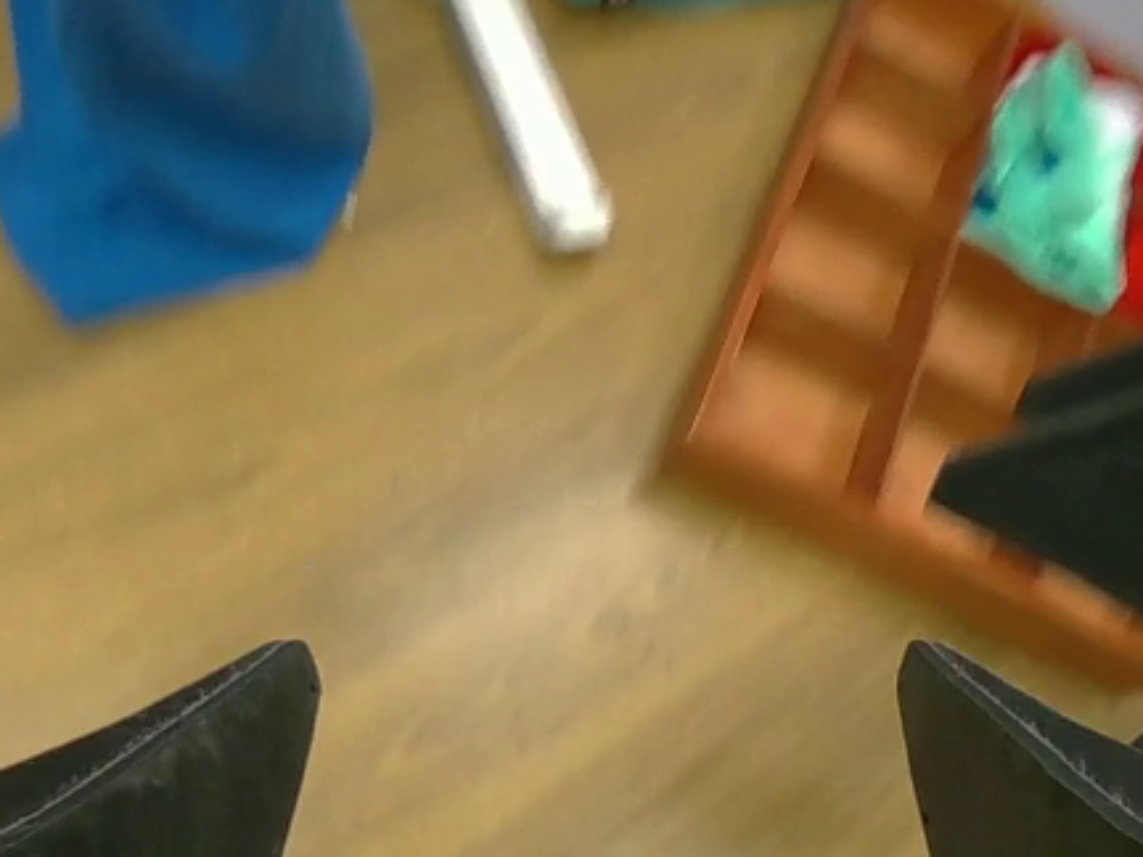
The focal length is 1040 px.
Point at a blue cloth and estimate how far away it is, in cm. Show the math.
Position in the image: (181, 154)
Opposite edges: (22, 107), (369, 107)
Apparent size = 369 - 22 = 347 px
Physical size ~ 14.5 cm
Depth = focal length * physical size / apparent size = 1040 * 14.5 / 347 = 43.5 cm
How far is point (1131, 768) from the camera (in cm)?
9.7
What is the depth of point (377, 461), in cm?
45.0
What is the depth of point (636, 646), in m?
0.460
